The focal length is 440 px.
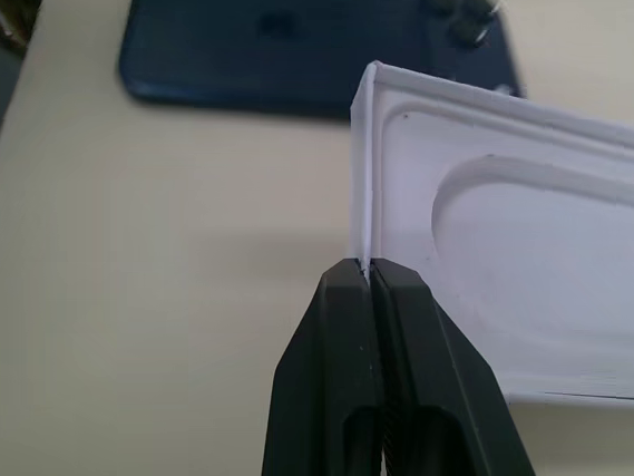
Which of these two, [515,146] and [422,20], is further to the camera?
[422,20]

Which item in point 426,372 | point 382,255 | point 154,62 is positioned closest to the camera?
point 426,372

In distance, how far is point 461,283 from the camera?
11.5 cm

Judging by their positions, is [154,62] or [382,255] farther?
[154,62]

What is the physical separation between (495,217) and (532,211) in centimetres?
1.4

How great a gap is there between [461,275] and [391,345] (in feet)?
0.19

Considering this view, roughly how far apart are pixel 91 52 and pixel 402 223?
0.509ft

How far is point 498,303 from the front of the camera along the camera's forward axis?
11.4 cm

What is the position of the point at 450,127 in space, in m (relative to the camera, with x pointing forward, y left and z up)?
(0.128, -0.039, 0.032)

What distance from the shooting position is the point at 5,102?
170 millimetres

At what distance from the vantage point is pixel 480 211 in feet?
0.41

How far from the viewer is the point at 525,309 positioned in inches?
4.49

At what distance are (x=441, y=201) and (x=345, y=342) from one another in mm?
69

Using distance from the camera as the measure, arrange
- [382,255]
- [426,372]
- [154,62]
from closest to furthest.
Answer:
1. [426,372]
2. [382,255]
3. [154,62]

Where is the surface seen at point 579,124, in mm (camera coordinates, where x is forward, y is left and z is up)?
(135, -82, 35)

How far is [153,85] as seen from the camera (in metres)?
0.17

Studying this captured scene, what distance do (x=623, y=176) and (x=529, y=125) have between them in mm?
37

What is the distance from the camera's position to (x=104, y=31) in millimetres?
190

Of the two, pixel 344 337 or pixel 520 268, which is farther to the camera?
pixel 520 268

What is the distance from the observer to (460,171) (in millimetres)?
125

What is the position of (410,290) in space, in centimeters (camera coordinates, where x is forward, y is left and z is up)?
(7.4, -1.6, -0.9)

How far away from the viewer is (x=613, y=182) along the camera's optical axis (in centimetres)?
13.7

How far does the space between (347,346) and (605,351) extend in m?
0.09
